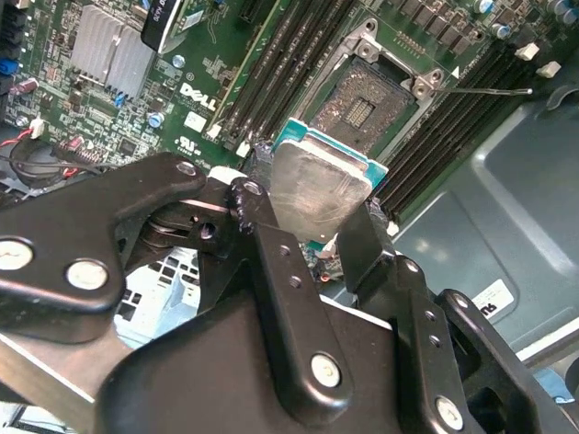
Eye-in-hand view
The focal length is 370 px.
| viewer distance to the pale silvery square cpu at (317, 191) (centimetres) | 14.7 |
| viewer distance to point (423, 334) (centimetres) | 8.4 |
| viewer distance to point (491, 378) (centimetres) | 9.3 |
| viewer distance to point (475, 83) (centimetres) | 24.1 |
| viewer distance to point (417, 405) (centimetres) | 6.6 |
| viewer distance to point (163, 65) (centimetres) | 23.8 |
